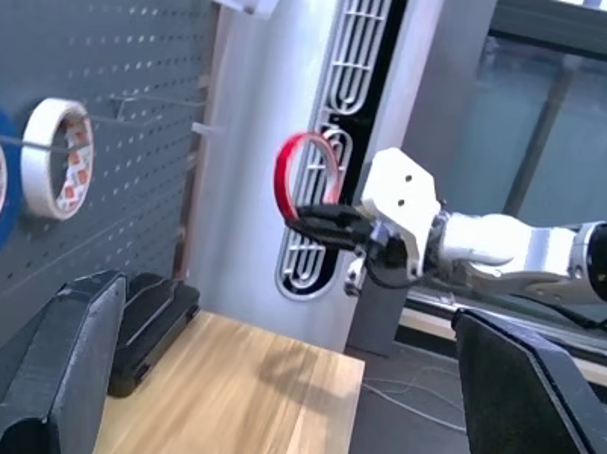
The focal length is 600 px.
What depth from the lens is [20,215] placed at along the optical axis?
417 millimetres

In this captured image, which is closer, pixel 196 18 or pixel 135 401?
pixel 135 401

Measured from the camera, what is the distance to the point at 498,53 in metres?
2.140

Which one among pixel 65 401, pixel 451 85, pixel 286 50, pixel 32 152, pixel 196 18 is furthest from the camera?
pixel 451 85

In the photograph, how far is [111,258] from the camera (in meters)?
0.572

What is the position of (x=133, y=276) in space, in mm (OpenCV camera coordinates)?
(-186, 54, 637)

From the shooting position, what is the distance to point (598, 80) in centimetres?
211.2

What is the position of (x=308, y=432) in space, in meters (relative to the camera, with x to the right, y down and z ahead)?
(0.004, 0.196, 0.557)

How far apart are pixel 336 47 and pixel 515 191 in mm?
1552

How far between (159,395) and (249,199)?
0.482 metres

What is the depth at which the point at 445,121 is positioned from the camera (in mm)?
1855

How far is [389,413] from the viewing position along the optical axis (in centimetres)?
164.3

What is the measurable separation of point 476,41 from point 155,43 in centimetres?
137.4

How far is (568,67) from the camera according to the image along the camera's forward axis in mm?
2116

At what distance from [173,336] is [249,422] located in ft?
0.476

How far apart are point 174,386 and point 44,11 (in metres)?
0.367

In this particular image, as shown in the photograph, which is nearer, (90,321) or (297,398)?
(90,321)

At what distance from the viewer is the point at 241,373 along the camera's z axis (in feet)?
2.092

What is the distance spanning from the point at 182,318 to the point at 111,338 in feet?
1.865

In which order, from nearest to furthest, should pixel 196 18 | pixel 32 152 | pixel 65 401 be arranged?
pixel 65 401, pixel 32 152, pixel 196 18

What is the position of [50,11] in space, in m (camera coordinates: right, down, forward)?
(-0.182, -0.155, 0.429)

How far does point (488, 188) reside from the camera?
2284mm

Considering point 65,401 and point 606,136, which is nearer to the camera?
point 65,401
